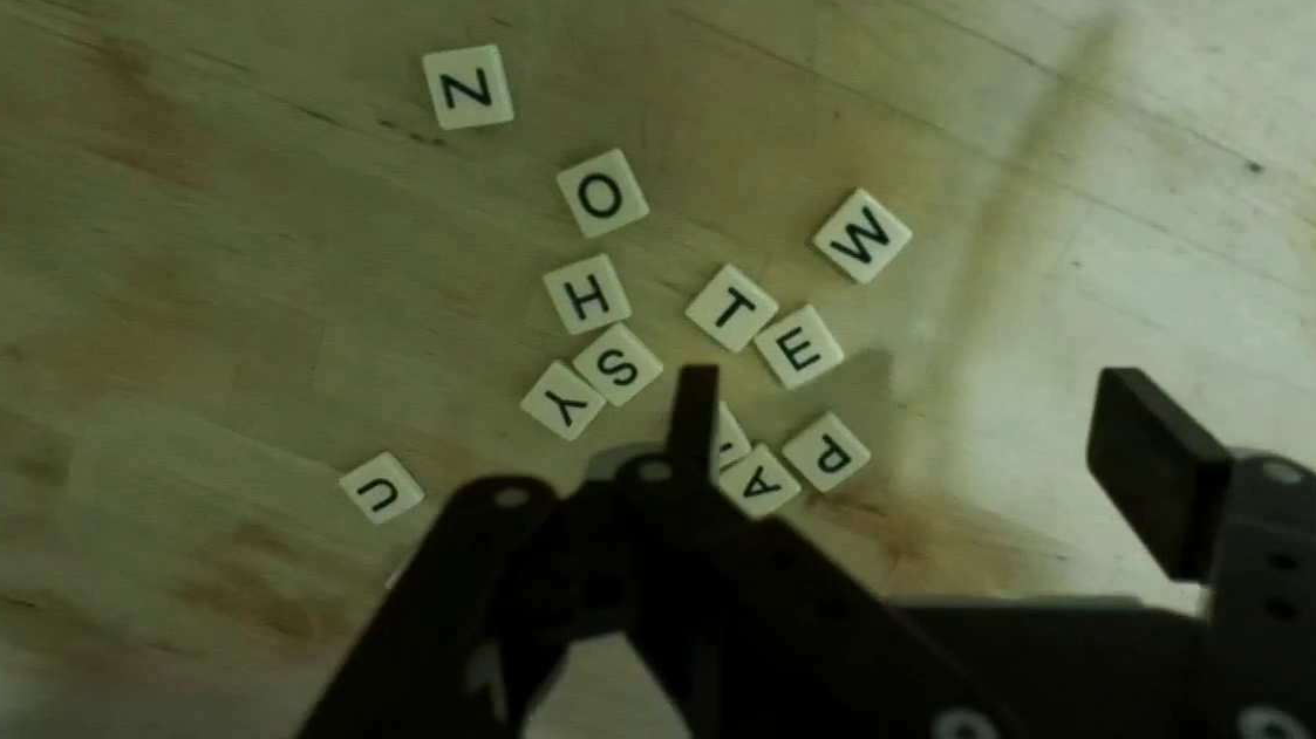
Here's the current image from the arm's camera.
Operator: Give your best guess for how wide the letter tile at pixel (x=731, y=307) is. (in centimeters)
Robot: 1.9 centimeters
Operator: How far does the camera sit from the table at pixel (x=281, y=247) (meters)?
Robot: 0.237 meters
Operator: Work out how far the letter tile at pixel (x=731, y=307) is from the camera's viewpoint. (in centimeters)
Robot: 23.3 centimeters
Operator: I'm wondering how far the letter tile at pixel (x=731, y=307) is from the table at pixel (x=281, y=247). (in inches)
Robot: 4.9 inches
